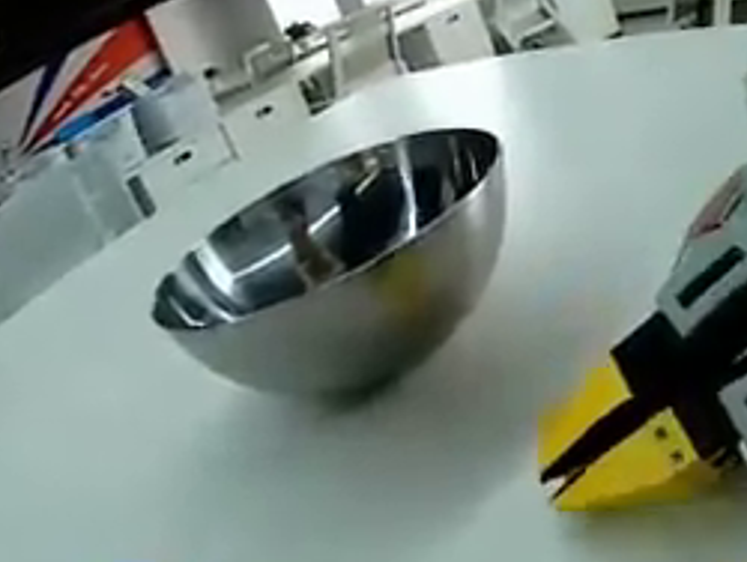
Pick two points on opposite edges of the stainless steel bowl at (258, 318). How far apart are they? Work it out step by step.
Actual size ≈ 15.6 cm
Edge pixels: (193, 354), (503, 199)
Size in the image = √((503 - 193)² + (354 - 199)²) = 347 px
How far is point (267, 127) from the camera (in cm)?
254.4
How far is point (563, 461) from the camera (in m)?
0.215
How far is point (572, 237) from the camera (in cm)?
40.2
